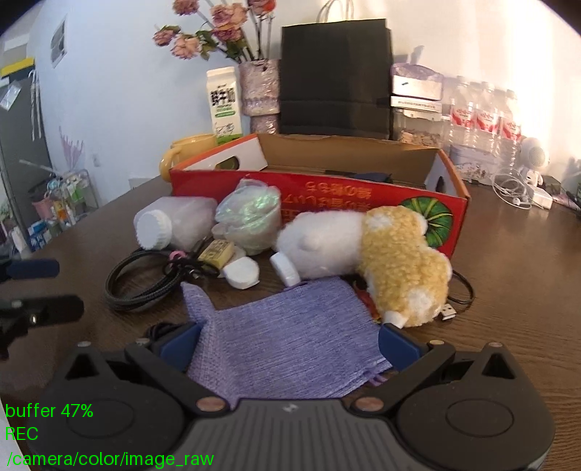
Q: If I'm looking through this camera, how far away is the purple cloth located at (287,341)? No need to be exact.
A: 17 centimetres
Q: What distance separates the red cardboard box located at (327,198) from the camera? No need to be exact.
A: 24 centimetres
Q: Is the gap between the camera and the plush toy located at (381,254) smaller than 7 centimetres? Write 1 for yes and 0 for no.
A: 0
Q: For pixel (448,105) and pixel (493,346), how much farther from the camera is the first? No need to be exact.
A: 38 centimetres
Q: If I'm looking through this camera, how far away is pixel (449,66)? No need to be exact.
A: 42 centimetres
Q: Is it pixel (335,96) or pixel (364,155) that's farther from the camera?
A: pixel (335,96)
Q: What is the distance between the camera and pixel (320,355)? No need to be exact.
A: 16 centimetres
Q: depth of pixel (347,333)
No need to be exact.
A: 17 centimetres
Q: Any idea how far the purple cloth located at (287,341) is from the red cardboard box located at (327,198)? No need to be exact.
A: 13 centimetres
